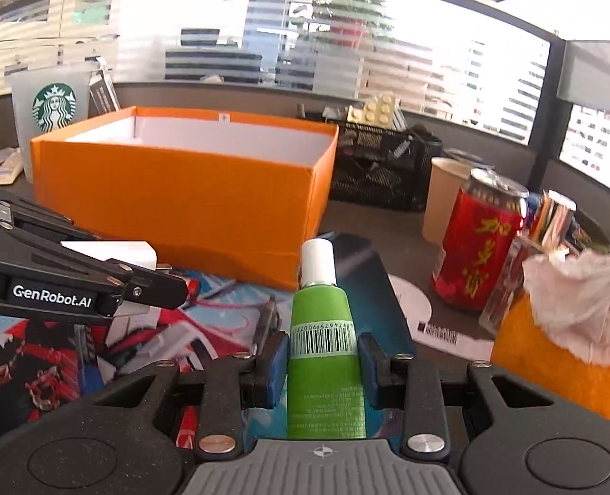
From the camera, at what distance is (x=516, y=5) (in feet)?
11.073

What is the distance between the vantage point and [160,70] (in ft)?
1.714

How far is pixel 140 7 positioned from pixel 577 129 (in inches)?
30.08

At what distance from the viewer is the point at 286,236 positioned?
10.26 inches

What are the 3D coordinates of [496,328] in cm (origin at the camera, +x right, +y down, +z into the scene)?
(16.3, 6.8, 26.6)

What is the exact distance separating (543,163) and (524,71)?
16.8 cm

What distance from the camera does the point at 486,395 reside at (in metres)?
0.068

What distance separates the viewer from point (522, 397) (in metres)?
0.067

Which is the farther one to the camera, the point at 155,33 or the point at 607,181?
the point at 155,33

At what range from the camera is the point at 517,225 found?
0.246 metres

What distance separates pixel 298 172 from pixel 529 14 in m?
5.577

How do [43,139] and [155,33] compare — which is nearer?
[43,139]

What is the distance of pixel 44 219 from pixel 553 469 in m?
0.224

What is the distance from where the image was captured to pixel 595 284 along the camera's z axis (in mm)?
124

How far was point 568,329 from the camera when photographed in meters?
0.132

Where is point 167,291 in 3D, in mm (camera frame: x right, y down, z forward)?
(-70, 22, 171)

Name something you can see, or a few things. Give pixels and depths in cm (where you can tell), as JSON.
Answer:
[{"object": "white cap", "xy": [319, 263], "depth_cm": 16.5}, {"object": "red can", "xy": [476, 245], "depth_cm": 26.2}, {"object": "black mesh organizer", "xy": [381, 169]}]

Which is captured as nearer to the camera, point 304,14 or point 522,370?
point 522,370
